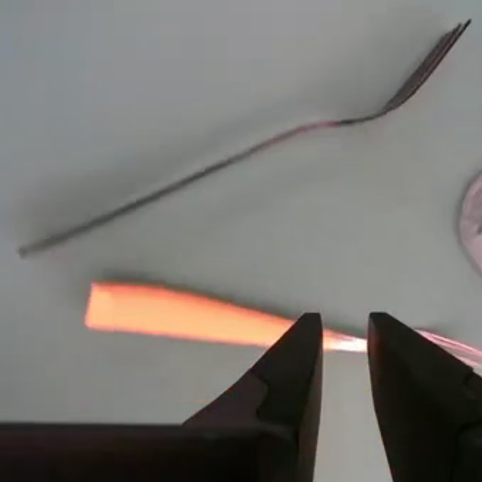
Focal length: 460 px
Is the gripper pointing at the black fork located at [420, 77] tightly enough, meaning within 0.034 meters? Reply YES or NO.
NO
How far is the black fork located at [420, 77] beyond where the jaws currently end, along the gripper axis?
The black fork located at [420, 77]: 0.127 meters.
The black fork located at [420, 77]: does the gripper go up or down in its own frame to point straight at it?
Go up.
